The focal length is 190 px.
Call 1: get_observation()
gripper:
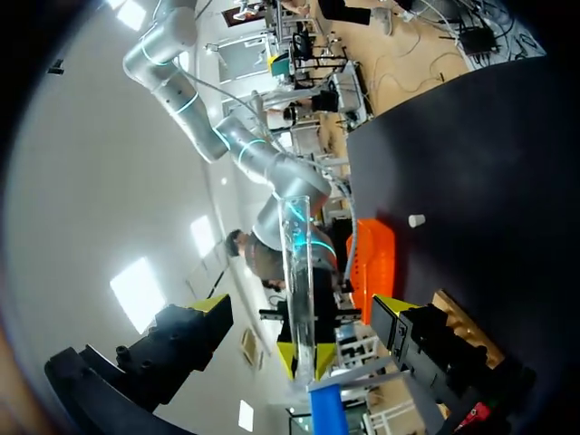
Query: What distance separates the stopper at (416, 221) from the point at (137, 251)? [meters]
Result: approximately 2.22 metres
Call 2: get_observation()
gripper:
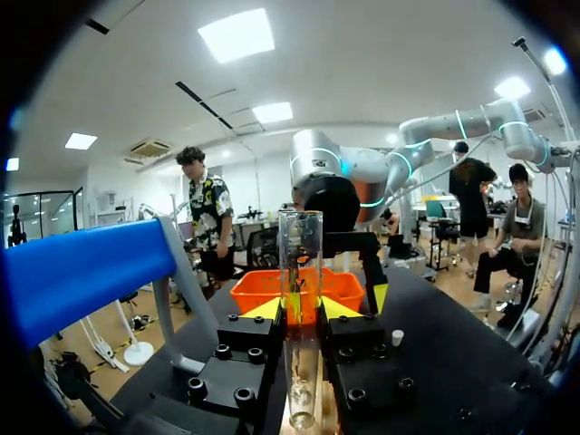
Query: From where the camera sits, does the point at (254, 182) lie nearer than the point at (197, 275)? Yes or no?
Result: no
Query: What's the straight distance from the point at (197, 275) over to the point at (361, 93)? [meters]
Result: approximately 3.48 metres
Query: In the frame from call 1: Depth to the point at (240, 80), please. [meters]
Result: approximately 4.27 metres
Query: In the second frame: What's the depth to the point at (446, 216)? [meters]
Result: approximately 2.13 metres
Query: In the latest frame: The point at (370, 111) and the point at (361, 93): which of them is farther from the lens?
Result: the point at (370, 111)
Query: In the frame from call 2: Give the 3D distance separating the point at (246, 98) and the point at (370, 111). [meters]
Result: approximately 2.14 metres
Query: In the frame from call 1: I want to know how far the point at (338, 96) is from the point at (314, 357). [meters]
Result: approximately 2.18 metres
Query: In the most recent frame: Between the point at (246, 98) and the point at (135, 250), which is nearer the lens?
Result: the point at (135, 250)
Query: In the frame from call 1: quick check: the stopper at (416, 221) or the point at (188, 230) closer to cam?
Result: the stopper at (416, 221)
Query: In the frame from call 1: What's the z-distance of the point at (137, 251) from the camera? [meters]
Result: approximately 1.45 metres
